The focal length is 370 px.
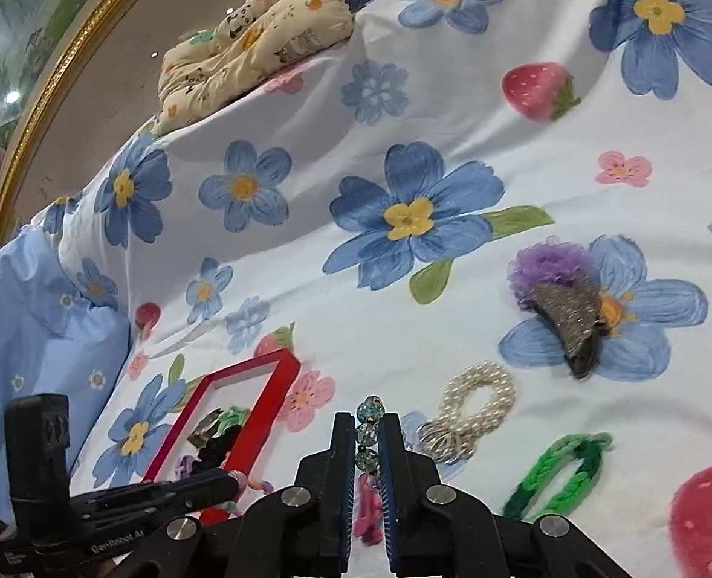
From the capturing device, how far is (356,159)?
57.8 cm

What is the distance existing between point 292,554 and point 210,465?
358mm

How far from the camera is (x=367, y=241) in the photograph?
562mm

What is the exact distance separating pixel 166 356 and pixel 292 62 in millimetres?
623

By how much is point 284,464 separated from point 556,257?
317 mm

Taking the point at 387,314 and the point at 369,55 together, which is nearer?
the point at 387,314

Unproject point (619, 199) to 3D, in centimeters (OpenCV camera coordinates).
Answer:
(30.0, -11.2, 34.2)

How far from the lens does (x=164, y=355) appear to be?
2.345 ft

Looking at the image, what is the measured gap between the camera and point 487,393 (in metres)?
0.26

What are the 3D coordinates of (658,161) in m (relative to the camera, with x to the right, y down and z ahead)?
(0.380, -0.176, 0.337)

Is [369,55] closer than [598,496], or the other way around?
[598,496]

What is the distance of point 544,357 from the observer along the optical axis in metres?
0.26

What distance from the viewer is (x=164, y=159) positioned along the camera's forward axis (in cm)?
61.7

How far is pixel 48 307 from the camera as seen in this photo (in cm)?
80.5

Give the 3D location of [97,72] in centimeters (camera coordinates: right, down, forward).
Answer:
(-71.6, -63.1, 72.2)

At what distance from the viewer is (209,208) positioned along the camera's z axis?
0.65 metres

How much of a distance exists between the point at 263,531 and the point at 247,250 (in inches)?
25.74

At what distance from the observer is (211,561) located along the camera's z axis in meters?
0.06

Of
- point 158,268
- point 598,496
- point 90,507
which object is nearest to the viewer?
point 598,496

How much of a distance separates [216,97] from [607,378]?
0.71 m

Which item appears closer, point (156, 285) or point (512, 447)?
point (512, 447)

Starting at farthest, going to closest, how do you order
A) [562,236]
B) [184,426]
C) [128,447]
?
1. [128,447]
2. [184,426]
3. [562,236]

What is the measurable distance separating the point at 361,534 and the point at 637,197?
0.44 meters
